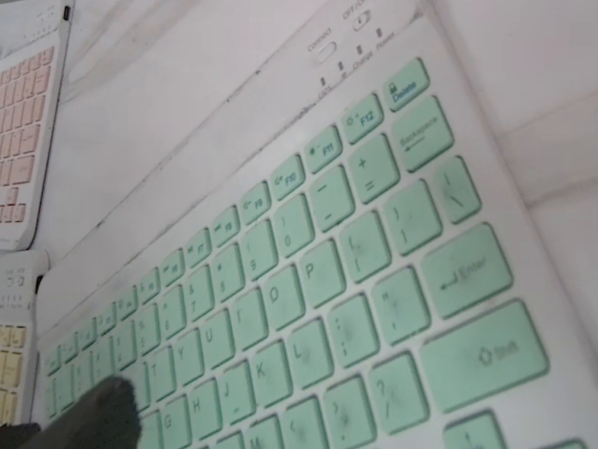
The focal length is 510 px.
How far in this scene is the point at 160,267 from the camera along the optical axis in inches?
8.66

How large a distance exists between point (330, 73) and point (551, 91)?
0.240 ft

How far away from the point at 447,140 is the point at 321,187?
45 millimetres

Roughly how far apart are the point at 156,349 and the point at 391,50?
5.46 inches

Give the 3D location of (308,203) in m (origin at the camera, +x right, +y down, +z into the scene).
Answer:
(0.004, -0.007, 0.163)

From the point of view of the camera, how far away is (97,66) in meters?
0.289

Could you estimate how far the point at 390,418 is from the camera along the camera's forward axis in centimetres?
13.4

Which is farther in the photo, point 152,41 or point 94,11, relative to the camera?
point 94,11

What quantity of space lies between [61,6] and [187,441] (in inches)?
10.03

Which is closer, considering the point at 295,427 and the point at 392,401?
the point at 392,401

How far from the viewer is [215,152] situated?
202 mm

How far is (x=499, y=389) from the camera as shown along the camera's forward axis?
0.375 feet

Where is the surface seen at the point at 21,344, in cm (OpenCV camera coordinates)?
(-13.7, 5.2, 30.3)

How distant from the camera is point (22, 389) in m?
0.296

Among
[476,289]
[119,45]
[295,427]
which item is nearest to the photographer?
[476,289]

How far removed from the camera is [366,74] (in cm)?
15.0

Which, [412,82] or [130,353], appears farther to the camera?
[130,353]

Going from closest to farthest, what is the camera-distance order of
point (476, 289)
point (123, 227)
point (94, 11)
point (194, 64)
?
point (476, 289)
point (194, 64)
point (123, 227)
point (94, 11)

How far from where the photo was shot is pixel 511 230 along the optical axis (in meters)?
0.114

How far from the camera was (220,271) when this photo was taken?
191 millimetres

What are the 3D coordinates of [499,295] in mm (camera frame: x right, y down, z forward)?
(46, 15, 115)

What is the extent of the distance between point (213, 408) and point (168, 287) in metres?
0.049

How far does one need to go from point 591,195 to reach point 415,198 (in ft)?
0.148
